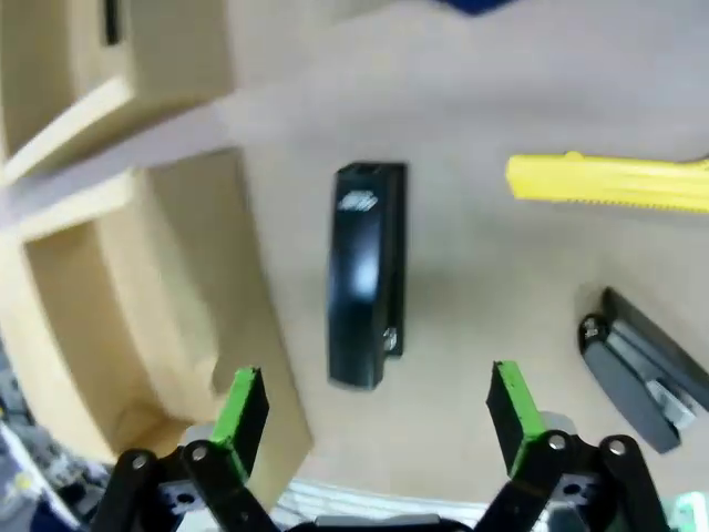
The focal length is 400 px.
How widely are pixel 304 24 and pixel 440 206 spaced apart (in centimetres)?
13.3

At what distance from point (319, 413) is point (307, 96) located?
0.747ft

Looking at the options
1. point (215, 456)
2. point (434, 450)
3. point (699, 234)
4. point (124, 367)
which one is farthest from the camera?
point (124, 367)

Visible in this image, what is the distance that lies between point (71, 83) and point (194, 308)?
274 mm

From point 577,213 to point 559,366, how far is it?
3.69 inches

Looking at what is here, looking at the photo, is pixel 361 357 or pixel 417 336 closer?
pixel 361 357

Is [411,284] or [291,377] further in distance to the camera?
[291,377]

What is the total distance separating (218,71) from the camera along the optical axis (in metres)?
0.22

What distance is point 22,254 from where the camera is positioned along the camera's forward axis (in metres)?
0.25

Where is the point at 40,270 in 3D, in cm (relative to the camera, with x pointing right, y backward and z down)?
(-26.2, -26.6, -0.3)

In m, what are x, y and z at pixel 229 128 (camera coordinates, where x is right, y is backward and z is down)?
(-0.081, -0.243, -0.095)

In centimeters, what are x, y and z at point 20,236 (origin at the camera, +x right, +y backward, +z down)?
(-26.7, -24.3, -3.0)

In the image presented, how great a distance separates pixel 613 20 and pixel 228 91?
8.95 inches

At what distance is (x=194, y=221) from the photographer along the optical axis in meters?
0.21

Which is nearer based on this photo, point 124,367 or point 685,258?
point 685,258

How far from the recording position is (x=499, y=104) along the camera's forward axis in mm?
185

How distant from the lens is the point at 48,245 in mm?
273

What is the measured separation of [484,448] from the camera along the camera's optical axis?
26.1 centimetres

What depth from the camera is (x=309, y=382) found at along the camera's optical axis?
0.29 m

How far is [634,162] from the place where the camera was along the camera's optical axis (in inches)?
6.37

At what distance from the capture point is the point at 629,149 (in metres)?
0.17

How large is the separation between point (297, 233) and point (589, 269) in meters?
0.18

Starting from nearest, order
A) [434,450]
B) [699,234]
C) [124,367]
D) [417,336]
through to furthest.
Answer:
[699,234]
[417,336]
[434,450]
[124,367]
